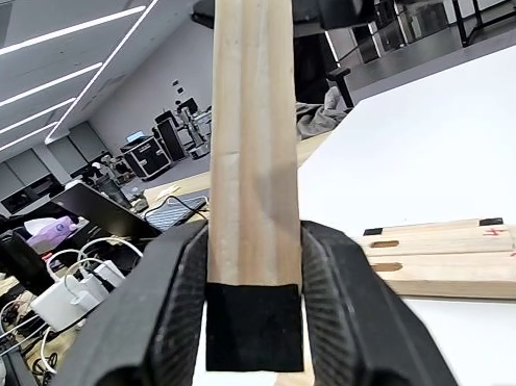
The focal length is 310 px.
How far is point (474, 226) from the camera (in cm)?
29.7
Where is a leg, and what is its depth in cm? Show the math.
Position in the image: (252, 119)
Edges: (211, 168), (296, 167)
Size in the image = √((296 - 211)² + (168 - 167)²) = 85 px
True size ≈ 2.7 cm
Distance from the camera = focal length · true size / size in the image = 310 · 2.7 / 85 = 9.8 cm
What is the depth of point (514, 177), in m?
0.356
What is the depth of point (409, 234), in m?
0.334
